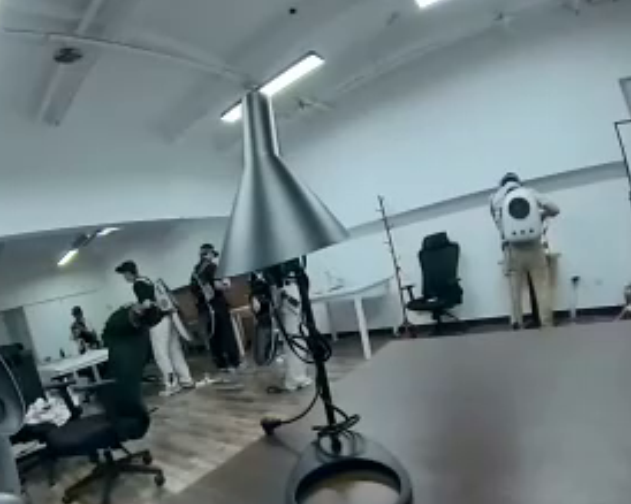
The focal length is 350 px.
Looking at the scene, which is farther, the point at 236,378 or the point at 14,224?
the point at 236,378

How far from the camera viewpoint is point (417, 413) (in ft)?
1.758

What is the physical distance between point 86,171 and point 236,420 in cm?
328.0

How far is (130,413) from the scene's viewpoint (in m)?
1.696

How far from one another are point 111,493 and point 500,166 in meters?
4.550

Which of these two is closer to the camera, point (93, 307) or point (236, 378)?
point (236, 378)

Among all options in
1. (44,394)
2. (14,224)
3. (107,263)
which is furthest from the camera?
(107,263)

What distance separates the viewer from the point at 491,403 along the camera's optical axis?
20.18 inches

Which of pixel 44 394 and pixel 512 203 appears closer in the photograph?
pixel 44 394

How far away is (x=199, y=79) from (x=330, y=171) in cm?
196.6

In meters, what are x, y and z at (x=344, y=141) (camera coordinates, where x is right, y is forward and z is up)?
(0.389, 4.687, 1.416)

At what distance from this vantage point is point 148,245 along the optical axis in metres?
5.266

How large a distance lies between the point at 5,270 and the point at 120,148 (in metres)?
2.493

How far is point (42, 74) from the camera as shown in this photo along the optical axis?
8.773 feet

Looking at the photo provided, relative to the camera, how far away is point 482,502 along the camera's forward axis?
29.1cm

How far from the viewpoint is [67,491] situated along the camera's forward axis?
1.439m

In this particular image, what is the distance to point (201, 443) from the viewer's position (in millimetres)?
2195

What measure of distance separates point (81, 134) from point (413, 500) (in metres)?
4.584

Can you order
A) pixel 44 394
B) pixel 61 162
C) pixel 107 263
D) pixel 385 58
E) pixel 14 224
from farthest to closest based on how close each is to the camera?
pixel 107 263 → pixel 385 58 → pixel 61 162 → pixel 14 224 → pixel 44 394

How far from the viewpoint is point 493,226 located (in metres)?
3.897

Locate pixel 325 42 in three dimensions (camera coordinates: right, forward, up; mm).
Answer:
(185, 3699, 2214)

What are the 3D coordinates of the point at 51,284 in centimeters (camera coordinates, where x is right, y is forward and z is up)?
(-392.5, 433.9, -28.8)

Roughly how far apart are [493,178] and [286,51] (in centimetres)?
249.0
